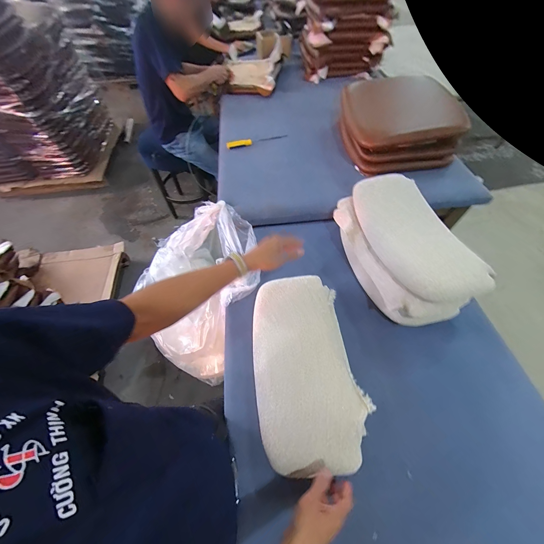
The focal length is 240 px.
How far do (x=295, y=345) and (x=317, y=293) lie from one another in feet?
0.521

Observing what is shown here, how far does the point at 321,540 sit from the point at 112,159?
2950 mm

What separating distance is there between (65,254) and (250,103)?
1673 mm

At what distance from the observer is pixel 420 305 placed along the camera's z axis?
57.6 centimetres

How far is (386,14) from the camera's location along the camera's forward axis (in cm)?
126.2

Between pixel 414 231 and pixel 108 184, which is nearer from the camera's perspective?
pixel 414 231

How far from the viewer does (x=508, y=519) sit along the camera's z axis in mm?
492

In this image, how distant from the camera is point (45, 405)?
0.639 feet

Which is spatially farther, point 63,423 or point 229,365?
point 229,365

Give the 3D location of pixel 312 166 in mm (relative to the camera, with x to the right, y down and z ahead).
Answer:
(182, -475, 1062)

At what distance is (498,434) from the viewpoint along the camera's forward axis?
58.2 cm

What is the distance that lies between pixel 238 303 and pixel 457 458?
68.9cm

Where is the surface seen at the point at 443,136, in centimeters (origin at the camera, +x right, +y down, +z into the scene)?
(64.0, -50.3, 88.1)

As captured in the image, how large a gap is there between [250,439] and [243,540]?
0.160 m

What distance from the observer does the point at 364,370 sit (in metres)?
0.700

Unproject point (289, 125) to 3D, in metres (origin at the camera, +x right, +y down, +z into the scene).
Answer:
(0.087, -0.720, 1.163)

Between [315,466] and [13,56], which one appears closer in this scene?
[315,466]

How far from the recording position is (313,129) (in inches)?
46.38

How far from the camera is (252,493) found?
50.1cm

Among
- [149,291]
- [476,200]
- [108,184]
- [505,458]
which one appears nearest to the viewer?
[149,291]

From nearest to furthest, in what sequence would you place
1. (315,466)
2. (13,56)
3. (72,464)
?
(72,464) < (315,466) < (13,56)

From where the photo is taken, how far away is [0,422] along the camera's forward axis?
163 millimetres

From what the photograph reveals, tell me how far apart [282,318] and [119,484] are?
0.463 m
